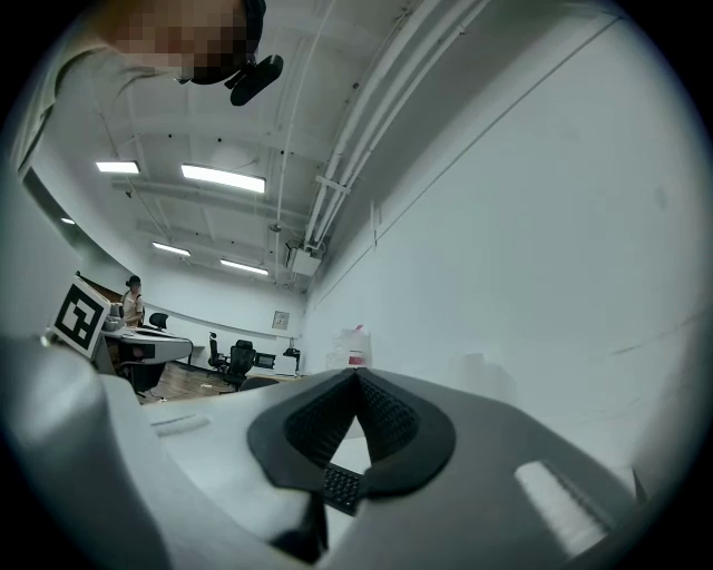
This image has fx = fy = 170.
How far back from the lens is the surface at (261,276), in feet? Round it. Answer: 16
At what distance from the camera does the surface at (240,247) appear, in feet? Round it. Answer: 13
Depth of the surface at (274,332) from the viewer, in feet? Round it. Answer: 16
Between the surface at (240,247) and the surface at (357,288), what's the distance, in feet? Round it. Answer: 13
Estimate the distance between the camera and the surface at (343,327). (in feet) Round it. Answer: 6
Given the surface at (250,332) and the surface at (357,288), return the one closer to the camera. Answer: surface at (357,288)
